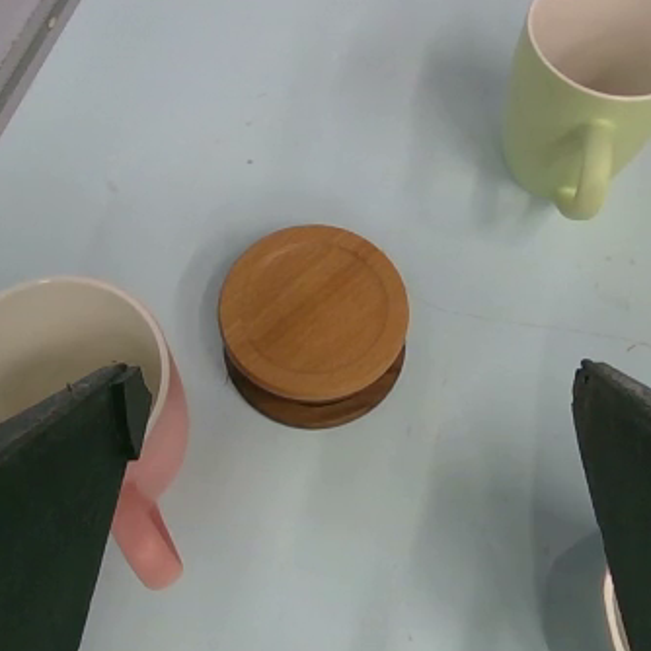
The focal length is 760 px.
If a caption for this image read 'the pink mug at pixel (49, 330) is on the right, the yellow-green mug at pixel (609, 47) is on the left', would the caption contain an error?
a: no
b: yes
b
Suppose the pink mug at pixel (49, 330) gets flicked horizontally so it crosses the whole picture before leaving. Does it go left or right?
a: right
b: left
a
